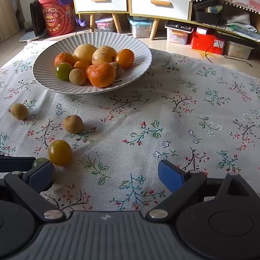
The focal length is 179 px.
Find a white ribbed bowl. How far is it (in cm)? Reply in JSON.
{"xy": [138, 73], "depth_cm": 25.2}
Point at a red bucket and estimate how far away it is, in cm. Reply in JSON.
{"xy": [57, 18], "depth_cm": 117.6}
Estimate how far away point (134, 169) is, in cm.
18.9
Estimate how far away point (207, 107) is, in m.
0.241
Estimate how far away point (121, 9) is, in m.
0.969
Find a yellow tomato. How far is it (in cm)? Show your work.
Position in the image: (59, 152)
Endpoints: (60, 139), (60, 166)
Size in pixels = 166 − 139 = 27 px
Physical size ≈ 3.1 cm
Distance = focal length × physical size / size in pixels = 179 × 3.1 / 27 = 20.6 cm
